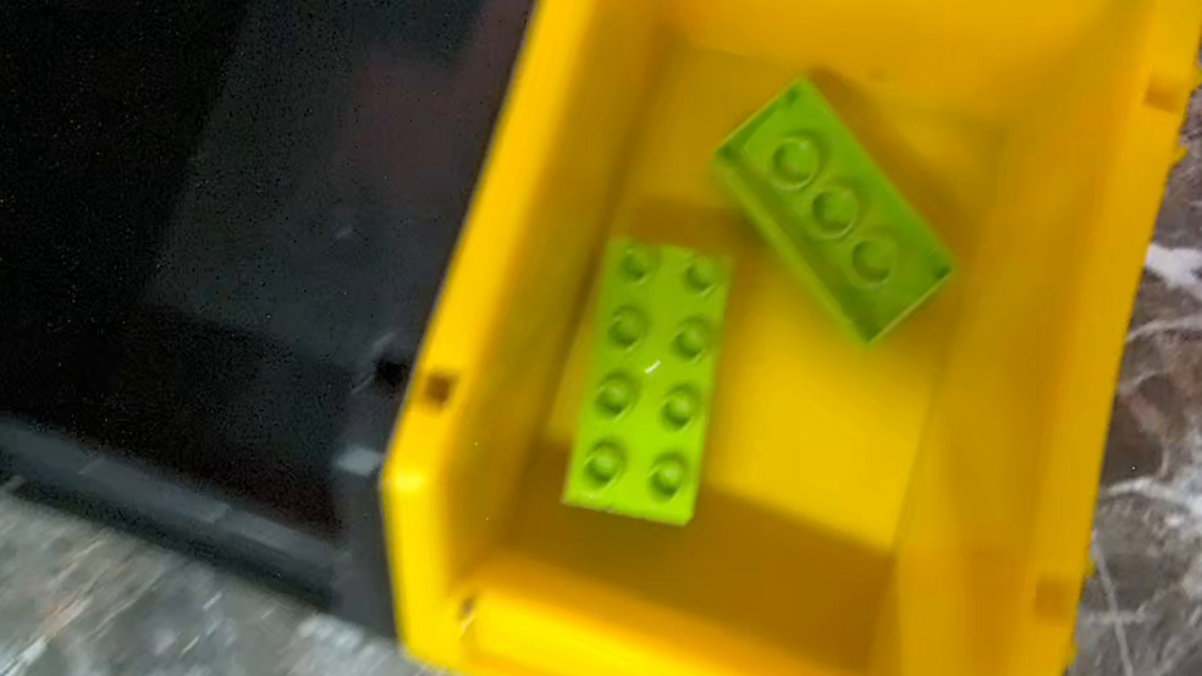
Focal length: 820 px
Operator: Suppose the lime green studded plastic brick @ x=804, y=177 exactly fills one box and the yellow bin @ x=828, y=636 exactly fills another. Which box holds the lime green studded plastic brick @ x=804, y=177, the bigger box or the smaller box?
Robot: the smaller box
Operator: If the lime green studded plastic brick @ x=804, y=177 were slid straight up to the top edge of the photo, would it still be in the right half?
Robot: yes
